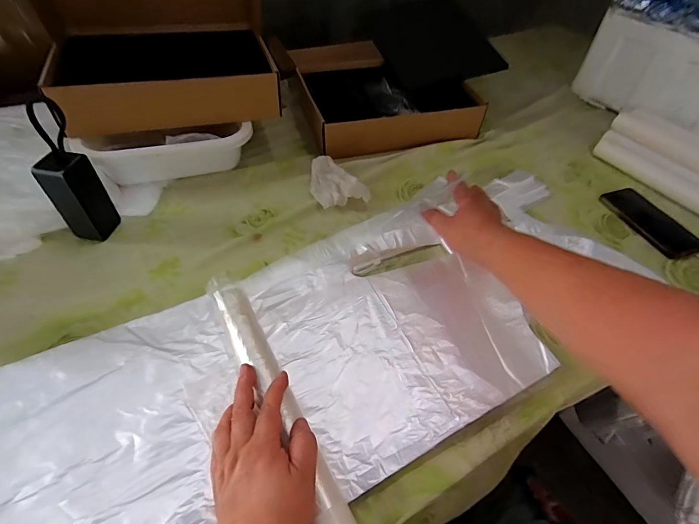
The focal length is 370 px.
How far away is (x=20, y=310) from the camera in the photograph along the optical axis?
50.1 centimetres

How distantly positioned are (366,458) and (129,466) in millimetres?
239

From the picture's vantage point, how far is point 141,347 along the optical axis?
0.46m

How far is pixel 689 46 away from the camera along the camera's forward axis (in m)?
0.74

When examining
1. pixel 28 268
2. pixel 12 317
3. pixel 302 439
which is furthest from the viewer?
pixel 28 268

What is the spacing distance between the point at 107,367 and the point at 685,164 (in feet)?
3.40

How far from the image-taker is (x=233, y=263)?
1.885 feet

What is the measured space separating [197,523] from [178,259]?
35.4 centimetres

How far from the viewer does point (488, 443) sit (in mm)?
413

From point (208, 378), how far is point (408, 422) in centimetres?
23.5

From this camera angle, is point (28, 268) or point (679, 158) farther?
point (679, 158)

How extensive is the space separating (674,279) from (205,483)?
725 millimetres

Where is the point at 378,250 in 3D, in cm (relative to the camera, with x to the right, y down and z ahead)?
(4.6, -1.8, 58.3)

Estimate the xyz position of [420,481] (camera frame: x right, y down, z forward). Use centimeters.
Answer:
(7.4, 22.9, 38.6)

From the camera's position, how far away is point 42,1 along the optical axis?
0.63m

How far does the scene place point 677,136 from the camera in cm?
77.2

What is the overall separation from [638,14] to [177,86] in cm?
96.1

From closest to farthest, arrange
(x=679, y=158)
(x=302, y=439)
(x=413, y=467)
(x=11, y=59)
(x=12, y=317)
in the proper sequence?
1. (x=302, y=439)
2. (x=413, y=467)
3. (x=12, y=317)
4. (x=679, y=158)
5. (x=11, y=59)

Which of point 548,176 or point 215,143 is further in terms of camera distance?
point 548,176

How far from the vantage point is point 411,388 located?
438 mm

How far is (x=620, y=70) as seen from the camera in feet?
2.84

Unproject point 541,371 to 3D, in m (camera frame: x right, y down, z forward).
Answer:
(0.234, 0.134, 0.454)

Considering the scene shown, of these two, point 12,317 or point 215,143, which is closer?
point 12,317
